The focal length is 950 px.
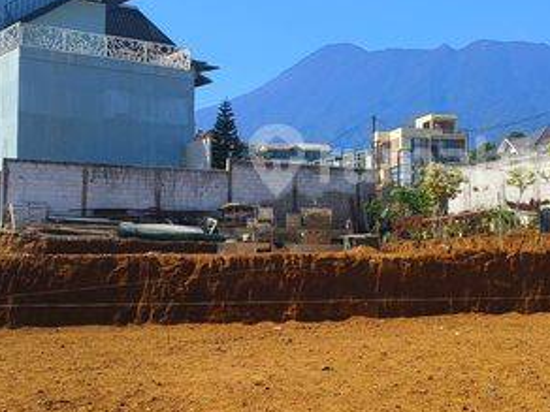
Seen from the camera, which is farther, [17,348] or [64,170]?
[64,170]

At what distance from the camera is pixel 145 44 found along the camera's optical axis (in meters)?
33.1

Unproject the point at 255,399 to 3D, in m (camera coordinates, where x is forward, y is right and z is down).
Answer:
(10.07, -0.18, 1.99)

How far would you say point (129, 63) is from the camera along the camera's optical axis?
31879 millimetres

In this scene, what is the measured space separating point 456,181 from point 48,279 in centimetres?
2015

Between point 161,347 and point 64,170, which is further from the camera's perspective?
point 64,170

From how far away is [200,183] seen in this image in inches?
1191

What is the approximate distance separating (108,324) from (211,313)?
1.85 meters

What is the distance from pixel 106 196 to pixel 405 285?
483 inches

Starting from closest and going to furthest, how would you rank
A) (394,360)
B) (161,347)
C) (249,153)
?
1. (394,360)
2. (161,347)
3. (249,153)

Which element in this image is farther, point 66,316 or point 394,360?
point 66,316

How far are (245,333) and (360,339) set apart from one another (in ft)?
7.30

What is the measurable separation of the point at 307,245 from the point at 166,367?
15.7 metres

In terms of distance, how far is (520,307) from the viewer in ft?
62.9

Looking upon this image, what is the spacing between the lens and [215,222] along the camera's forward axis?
2888 cm

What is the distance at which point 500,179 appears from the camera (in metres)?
35.3

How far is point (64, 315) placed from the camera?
18.2m

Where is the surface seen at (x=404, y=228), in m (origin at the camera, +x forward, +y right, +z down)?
(30.54, 4.14, 0.74)

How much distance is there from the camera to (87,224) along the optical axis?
27.5 m

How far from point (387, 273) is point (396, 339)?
4113 mm

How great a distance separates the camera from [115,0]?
3660 cm

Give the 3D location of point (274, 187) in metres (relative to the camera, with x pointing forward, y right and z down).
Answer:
(31.61, 0.00, -0.62)

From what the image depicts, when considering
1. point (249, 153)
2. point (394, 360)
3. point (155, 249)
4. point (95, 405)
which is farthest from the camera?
point (249, 153)
